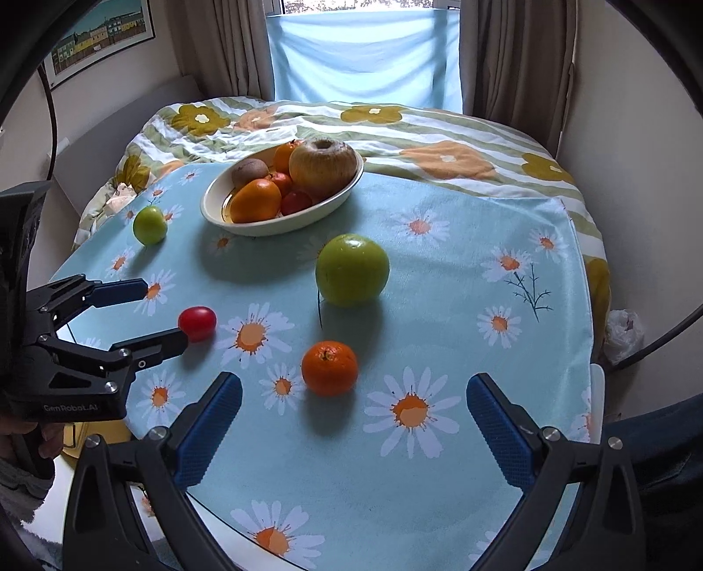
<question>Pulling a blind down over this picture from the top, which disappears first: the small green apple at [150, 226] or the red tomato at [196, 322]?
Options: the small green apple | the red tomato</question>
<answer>the small green apple</answer>
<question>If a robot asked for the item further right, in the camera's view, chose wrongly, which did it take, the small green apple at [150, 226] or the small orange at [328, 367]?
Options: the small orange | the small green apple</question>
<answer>the small green apple</answer>
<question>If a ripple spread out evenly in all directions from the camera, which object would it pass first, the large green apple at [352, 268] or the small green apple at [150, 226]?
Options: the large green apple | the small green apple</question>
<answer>the large green apple</answer>
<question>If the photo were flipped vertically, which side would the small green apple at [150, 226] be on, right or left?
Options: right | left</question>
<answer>left</answer>
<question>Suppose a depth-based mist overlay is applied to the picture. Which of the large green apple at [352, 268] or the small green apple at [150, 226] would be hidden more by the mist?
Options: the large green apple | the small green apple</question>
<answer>the small green apple</answer>
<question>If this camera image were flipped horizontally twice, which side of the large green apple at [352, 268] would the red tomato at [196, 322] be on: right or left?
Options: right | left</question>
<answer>left</answer>
